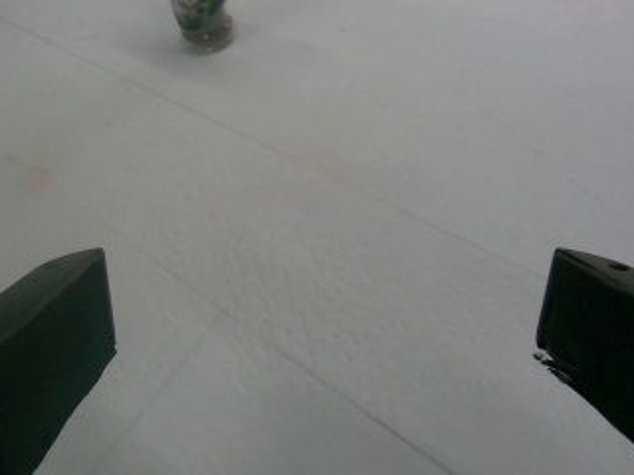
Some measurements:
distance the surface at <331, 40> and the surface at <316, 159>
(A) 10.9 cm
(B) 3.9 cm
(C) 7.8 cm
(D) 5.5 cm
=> (A)
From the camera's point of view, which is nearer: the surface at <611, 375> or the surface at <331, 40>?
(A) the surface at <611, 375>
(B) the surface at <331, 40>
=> (A)
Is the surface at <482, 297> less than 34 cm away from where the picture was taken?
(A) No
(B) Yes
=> (B)
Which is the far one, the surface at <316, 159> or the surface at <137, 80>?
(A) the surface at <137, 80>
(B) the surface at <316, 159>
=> (A)
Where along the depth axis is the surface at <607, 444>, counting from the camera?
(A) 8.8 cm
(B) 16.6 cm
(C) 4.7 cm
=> (B)
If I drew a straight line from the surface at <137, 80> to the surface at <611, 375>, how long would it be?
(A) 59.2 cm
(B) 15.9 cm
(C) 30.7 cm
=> (C)
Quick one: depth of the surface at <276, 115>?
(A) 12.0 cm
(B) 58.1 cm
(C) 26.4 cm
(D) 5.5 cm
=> (C)
